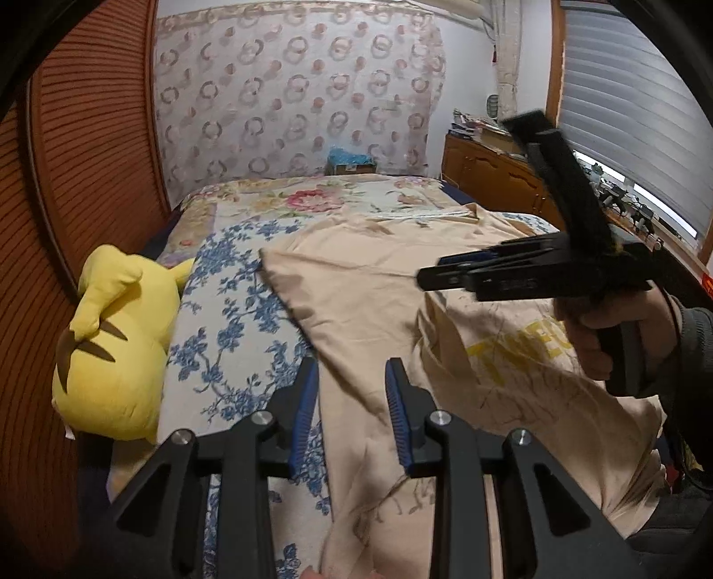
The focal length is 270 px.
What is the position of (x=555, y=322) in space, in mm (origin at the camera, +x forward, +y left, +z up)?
(249, -229, -31)

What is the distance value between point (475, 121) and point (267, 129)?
1.565m

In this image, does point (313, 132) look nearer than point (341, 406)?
No

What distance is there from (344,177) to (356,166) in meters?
0.533

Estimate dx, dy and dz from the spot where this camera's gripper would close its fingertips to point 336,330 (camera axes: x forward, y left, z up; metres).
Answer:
(0.089, 0.014, 0.006)

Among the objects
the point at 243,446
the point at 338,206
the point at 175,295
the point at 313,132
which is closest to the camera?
the point at 243,446

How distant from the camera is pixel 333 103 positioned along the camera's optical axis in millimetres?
1696

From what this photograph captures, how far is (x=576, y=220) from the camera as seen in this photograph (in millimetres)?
113

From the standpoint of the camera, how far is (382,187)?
53.58 inches

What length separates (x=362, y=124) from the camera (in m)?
1.854

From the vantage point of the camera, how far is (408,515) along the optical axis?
0.119m

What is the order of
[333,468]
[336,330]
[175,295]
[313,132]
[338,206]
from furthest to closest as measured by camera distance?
1. [313,132]
2. [338,206]
3. [175,295]
4. [336,330]
5. [333,468]

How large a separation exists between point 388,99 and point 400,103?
0.104 meters

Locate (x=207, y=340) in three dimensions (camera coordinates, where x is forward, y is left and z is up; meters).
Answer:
(0.214, 0.128, -0.039)

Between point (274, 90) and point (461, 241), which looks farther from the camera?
point (274, 90)

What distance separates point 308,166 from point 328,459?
85.49 inches

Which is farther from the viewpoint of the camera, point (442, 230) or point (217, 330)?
point (442, 230)

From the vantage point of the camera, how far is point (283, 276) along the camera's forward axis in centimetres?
26.1

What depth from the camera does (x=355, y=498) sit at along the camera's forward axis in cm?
12.8

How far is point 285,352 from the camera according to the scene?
212 millimetres

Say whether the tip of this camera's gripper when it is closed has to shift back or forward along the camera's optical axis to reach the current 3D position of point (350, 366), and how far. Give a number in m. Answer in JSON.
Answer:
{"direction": "forward", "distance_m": 0.064}

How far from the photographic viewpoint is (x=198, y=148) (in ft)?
5.253

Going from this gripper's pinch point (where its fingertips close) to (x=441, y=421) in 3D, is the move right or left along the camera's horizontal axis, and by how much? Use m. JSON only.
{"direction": "right", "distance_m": 0.027}

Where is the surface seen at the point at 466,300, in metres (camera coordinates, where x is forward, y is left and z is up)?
(0.270, -0.118, -0.005)

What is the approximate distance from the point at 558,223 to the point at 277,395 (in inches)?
67.26

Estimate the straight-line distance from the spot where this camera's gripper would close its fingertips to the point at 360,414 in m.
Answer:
0.063

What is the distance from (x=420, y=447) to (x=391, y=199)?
128.0 centimetres
